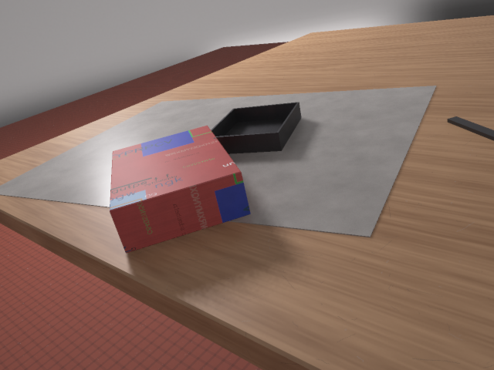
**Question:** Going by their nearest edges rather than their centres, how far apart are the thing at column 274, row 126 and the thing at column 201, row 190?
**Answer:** 1 centimeter

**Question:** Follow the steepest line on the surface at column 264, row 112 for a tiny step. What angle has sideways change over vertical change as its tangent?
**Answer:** 0 deg

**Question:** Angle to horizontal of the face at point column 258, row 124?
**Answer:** 1 deg

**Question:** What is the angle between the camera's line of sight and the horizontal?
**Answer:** 25 deg

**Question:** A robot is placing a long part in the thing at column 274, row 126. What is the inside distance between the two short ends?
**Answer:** 12 centimeters

